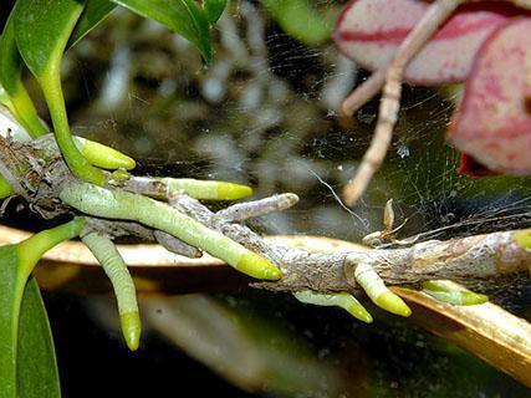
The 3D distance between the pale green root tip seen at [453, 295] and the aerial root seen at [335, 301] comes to 23 mm.
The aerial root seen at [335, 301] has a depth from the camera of 222 mm.
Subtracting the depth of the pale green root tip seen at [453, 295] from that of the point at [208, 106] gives 55 mm.
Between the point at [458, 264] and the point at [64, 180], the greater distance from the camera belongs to the point at [64, 180].
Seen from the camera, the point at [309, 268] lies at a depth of 218 mm.
